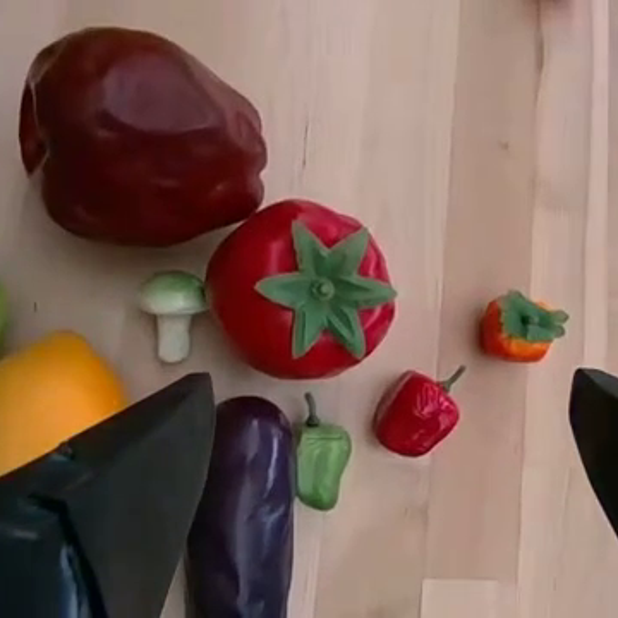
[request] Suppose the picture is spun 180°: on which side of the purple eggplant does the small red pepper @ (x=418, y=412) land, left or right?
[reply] left
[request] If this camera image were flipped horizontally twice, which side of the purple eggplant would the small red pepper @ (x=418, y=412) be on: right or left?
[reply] right
